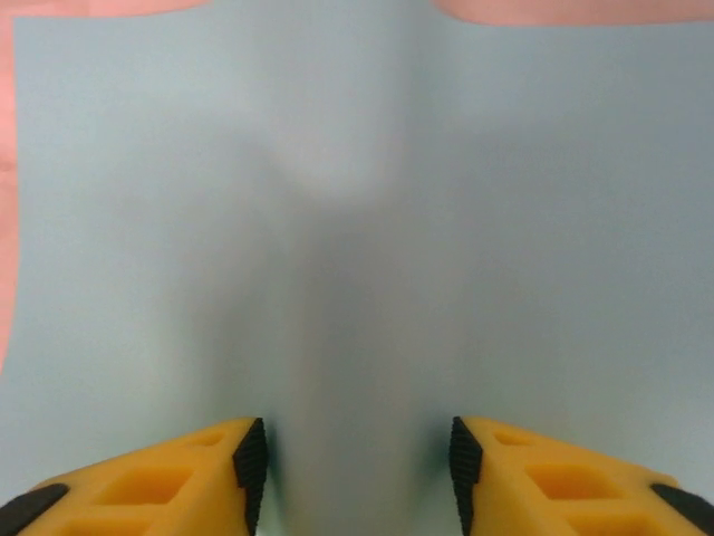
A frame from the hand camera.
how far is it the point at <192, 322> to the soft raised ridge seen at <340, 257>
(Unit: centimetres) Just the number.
3.5

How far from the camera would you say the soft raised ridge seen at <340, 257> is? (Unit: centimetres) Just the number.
9.3

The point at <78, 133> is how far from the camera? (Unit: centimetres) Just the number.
9.3

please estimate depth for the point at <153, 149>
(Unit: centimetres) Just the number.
9.3

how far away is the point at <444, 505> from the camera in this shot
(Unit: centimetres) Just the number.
9.5

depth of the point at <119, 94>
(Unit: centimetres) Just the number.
9.3

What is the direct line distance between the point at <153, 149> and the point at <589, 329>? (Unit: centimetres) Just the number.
10.1

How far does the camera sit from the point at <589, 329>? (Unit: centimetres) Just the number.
9.3

